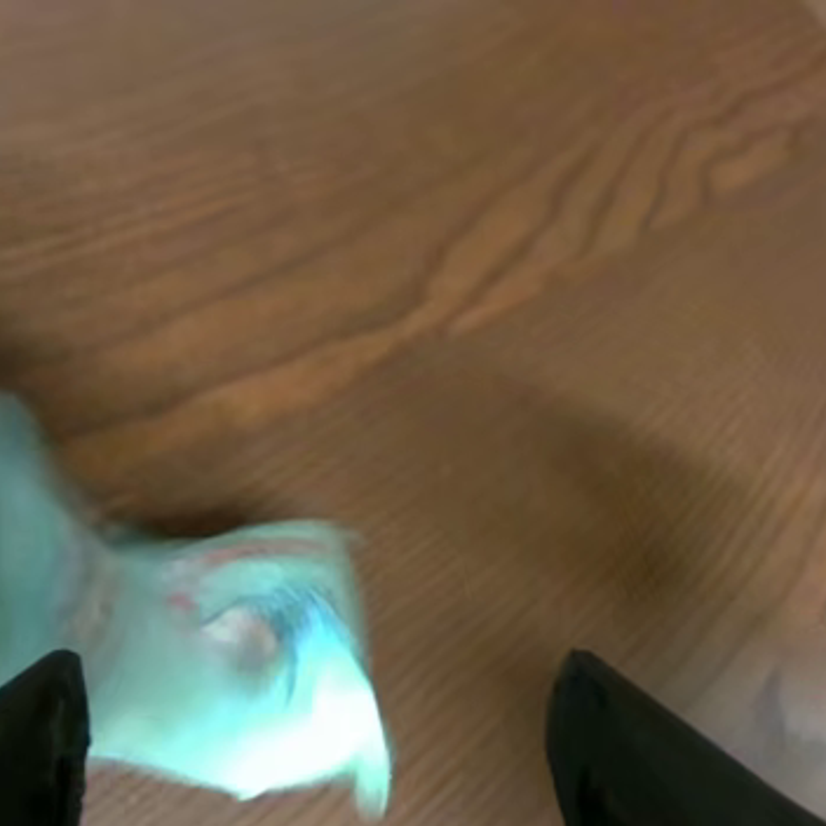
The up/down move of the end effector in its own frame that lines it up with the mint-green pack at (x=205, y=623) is 6.5 centimetres down.
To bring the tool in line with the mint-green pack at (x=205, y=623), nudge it left.
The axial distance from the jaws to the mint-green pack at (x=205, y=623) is 8.9 centimetres.
